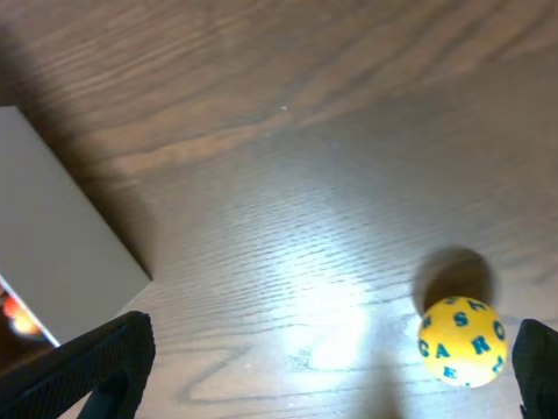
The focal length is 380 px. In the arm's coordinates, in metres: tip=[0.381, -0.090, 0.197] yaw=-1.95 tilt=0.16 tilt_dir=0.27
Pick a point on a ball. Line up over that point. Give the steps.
Ball: at (462, 327)
Spot straight below the gripper: (355, 173)
Error right in the picture ≈ 0.081 m
Error up in the picture ≈ -0.100 m
Picture right, in the arm's axes = (cos(yaw), sin(yaw)) = (cos(-1.95), sin(-1.95)) = (-0.370, -0.929)
Picture up, in the arm's axes = (-sin(yaw), cos(yaw)) = (0.929, -0.370)
Move = error right × picture right + error up × picture up = 0.081 × (-0.370, -0.929) + (-0.100) × (0.929, -0.370) = (-0.123, -0.038) m
Goal = tip + move = (0.381, -0.090) + (-0.123, -0.038) = (0.258, -0.128) m
Distance to move = √((-0.123)² + (-0.038)²) = 0.129 m
Lined up before moving (within 0.02 m)? 0.129 ≥ 0.02, so no
